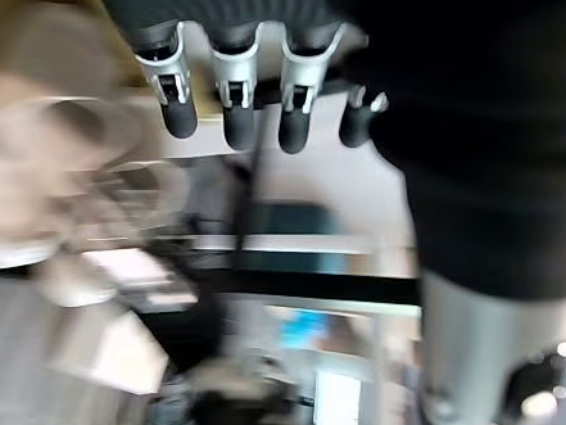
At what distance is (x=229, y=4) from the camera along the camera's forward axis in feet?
0.23

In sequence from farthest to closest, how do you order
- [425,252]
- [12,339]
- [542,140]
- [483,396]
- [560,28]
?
[12,339]
[483,396]
[425,252]
[542,140]
[560,28]

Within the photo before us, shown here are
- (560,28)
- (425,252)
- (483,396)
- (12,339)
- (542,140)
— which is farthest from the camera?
(12,339)

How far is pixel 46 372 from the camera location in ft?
2.57

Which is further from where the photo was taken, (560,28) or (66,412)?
(66,412)

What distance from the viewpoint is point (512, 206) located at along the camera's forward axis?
8.5cm

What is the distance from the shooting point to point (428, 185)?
0.09 metres

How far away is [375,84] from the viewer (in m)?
0.06

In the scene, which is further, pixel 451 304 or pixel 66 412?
pixel 66 412

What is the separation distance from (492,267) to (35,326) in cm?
87.4

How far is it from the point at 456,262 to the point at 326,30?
0.07 meters

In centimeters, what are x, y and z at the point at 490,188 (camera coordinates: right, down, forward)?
(4.4, -0.5, 8.4)

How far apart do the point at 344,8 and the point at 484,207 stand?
56 mm

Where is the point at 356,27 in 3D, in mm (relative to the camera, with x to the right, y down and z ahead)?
(12, -30, 64)

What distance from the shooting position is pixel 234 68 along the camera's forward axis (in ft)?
0.49

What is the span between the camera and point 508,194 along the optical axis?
83mm

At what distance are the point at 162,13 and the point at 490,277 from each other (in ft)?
0.34

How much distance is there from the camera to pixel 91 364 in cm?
75.0

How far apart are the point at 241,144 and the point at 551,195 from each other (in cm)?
12.5

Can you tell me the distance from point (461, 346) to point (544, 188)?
87 millimetres

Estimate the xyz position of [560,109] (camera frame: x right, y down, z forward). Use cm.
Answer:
(3.6, -1.3, 5.1)

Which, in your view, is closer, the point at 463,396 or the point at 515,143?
the point at 515,143

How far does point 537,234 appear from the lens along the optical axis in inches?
3.61
